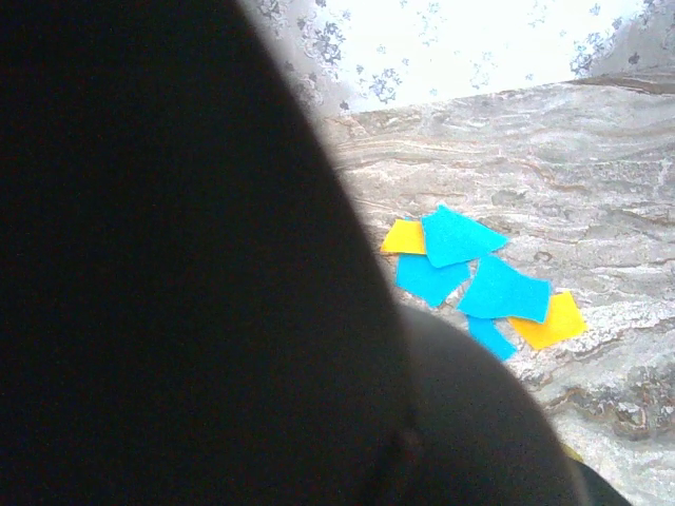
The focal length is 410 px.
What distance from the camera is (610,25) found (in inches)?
17.96

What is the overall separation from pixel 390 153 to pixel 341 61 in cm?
13.2

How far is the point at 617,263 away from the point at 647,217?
6.0 cm

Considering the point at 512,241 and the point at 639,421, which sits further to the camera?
the point at 512,241

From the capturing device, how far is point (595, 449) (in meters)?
0.261

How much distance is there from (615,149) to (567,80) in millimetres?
136

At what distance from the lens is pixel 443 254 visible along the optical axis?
377 millimetres

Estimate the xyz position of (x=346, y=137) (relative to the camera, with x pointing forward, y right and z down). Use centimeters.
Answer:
(52.5, 1.0, -14.8)

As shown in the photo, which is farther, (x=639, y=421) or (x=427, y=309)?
(x=427, y=309)

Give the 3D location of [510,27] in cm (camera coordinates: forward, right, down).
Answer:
(46.3, 19.5, -25.6)

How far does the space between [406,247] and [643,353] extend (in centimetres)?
19.9

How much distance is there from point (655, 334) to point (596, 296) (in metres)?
0.045

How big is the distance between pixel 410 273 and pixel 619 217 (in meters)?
0.193

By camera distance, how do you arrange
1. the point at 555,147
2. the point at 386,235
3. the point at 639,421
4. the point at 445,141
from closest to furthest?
the point at 639,421, the point at 386,235, the point at 555,147, the point at 445,141

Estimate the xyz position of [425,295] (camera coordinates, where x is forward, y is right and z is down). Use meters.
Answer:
(0.357, 0.075, 0.037)

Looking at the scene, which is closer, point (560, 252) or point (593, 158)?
point (560, 252)

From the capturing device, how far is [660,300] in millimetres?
312

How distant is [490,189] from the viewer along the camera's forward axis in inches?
16.51

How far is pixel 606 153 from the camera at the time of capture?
16.38 inches

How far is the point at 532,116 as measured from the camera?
0.477m

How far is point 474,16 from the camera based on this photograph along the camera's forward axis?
456 mm

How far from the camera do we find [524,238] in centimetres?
37.4

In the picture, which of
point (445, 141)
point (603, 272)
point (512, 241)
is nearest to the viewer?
point (603, 272)
